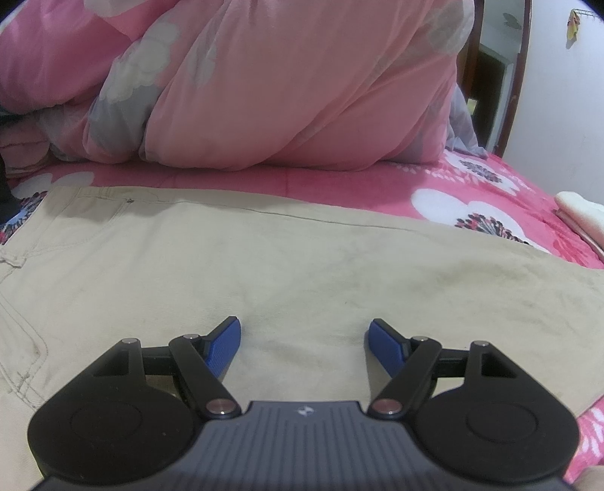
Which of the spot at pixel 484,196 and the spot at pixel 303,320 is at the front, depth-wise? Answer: The spot at pixel 303,320
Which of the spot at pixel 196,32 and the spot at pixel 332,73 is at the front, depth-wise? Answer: The spot at pixel 196,32
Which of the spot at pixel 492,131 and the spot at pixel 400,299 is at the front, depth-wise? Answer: The spot at pixel 400,299
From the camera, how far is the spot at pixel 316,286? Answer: 187mm
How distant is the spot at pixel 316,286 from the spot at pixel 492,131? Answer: 3329mm
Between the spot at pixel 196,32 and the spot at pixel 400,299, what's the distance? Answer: 275mm
